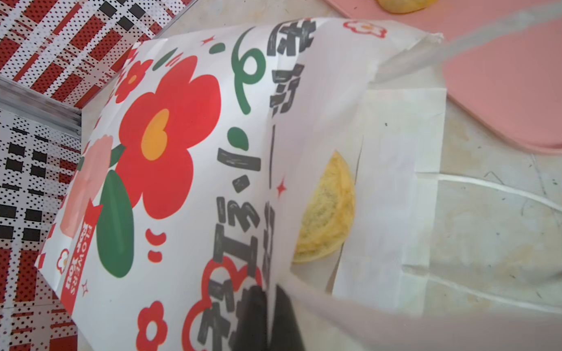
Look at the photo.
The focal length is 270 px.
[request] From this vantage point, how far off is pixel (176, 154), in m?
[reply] Roughly 0.149 m from the viewpoint.
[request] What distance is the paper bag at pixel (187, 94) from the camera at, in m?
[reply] The depth is 0.157 m.
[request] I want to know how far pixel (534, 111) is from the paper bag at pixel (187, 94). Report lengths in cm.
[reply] Roughly 23.2 cm.
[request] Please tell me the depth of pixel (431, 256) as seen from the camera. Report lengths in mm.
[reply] It's 204 mm away.
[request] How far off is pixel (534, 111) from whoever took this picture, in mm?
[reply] Close to 193 mm.
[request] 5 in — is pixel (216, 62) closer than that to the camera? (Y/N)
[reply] N
